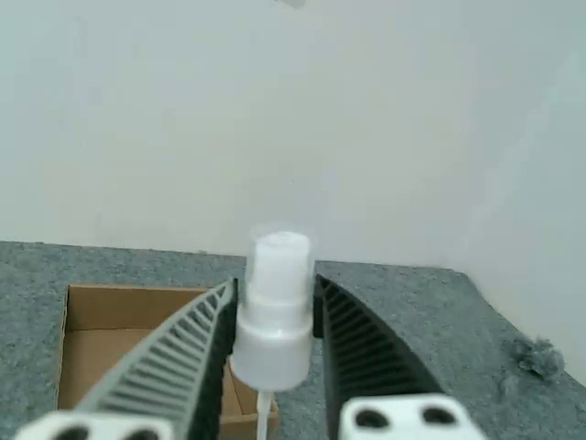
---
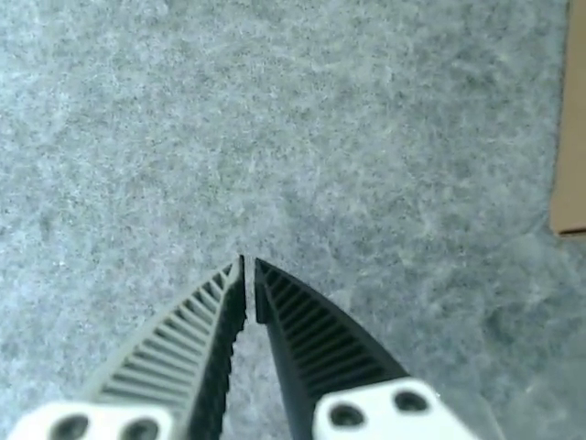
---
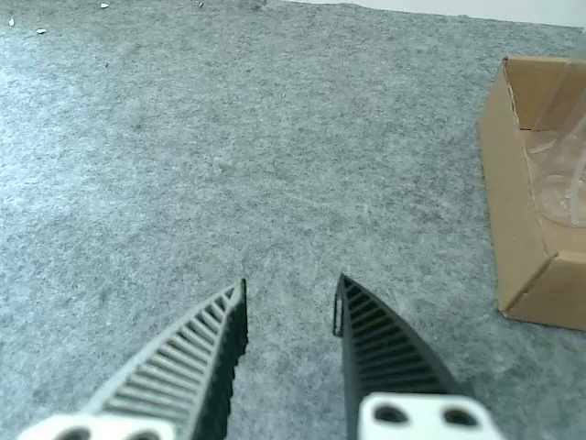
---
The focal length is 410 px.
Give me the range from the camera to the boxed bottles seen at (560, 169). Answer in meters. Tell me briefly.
0.259 m from the camera.

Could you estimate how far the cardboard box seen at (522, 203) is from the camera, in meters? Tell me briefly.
About 0.204 m from the camera.

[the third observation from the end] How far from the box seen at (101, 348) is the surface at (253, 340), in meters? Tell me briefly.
Somewhere around 0.329 m.

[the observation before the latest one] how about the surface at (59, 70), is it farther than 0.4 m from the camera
no

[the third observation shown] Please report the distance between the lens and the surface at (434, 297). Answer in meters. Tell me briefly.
0.214 m or so.

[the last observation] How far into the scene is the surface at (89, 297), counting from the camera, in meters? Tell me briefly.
Its depth is about 0.223 m.

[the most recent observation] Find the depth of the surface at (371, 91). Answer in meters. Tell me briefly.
Roughly 0.320 m.

